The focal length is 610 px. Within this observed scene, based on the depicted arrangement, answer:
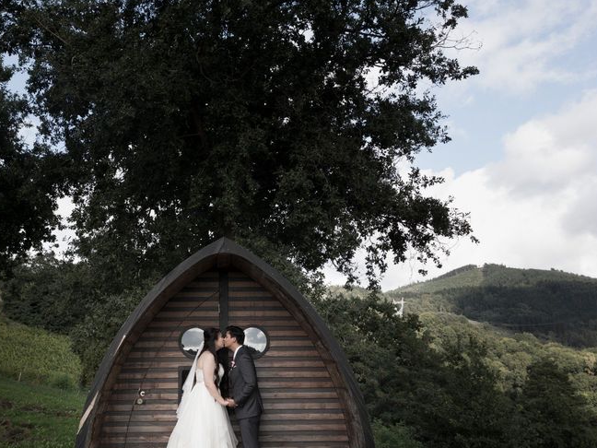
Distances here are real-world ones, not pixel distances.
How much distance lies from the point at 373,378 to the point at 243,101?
16.0 m

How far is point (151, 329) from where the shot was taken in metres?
7.12

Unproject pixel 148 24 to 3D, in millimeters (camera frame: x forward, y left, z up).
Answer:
(16368, 4119, 5493)

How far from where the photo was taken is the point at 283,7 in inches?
636

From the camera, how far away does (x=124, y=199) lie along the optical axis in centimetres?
1659

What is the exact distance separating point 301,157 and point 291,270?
10.1ft

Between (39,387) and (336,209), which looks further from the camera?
(39,387)

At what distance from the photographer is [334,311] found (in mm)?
16096

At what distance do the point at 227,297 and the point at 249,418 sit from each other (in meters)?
1.44

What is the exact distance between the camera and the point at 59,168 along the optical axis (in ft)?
54.8

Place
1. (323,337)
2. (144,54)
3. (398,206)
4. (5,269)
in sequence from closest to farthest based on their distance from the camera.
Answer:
(323,337), (144,54), (398,206), (5,269)

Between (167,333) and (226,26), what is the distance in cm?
1127

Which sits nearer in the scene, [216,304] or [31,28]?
[216,304]

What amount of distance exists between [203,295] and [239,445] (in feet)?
5.98

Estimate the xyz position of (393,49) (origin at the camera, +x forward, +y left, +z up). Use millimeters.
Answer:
(17334, -2670, 4922)

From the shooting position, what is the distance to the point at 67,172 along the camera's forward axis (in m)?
16.9

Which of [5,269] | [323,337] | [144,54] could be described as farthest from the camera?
[5,269]

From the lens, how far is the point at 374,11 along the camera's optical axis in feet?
52.7

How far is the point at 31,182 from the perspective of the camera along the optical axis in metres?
17.0

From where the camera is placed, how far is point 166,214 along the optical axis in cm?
1821

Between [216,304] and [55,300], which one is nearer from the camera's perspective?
[216,304]

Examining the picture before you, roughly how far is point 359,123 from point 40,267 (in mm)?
25446

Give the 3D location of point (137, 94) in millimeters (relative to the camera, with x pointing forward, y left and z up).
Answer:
(14302, 3869, 3118)
